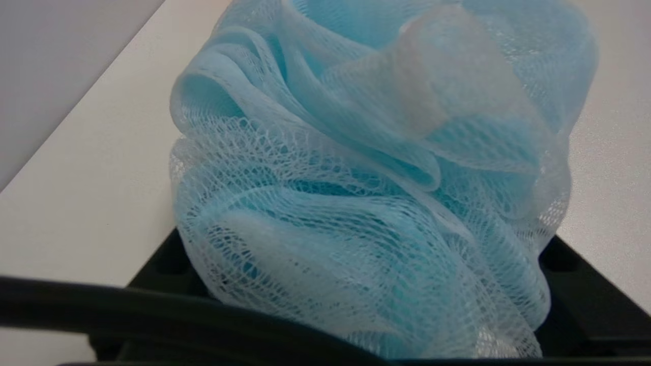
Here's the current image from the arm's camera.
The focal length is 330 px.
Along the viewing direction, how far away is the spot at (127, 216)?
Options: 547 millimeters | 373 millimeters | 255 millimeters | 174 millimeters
174 millimeters
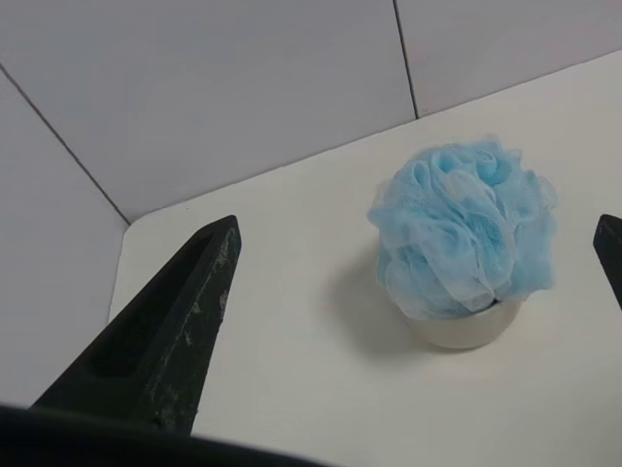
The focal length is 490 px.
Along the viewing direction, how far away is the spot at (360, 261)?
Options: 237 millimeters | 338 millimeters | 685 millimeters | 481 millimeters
481 millimeters
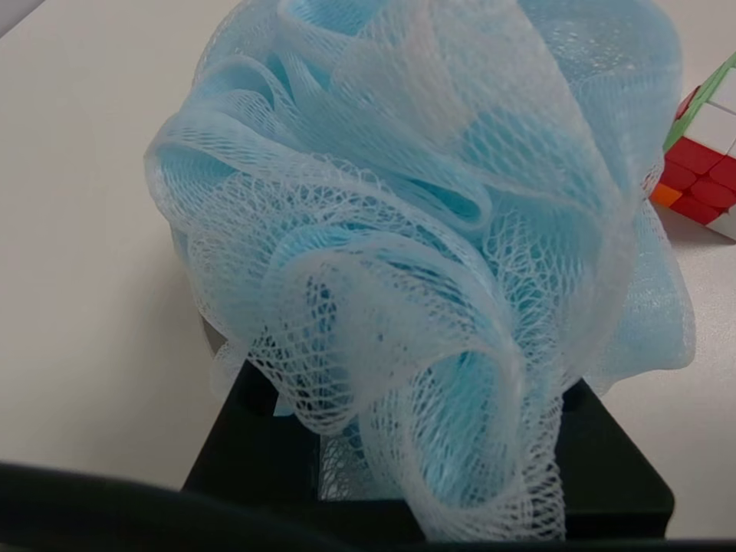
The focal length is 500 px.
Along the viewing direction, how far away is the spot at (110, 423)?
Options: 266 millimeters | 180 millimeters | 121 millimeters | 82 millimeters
266 millimeters
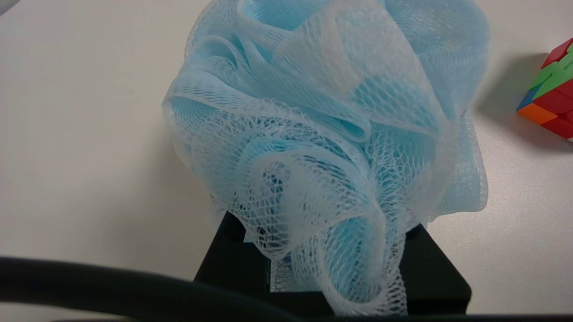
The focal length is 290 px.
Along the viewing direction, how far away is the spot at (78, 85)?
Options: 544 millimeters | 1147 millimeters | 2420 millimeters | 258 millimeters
258 millimeters
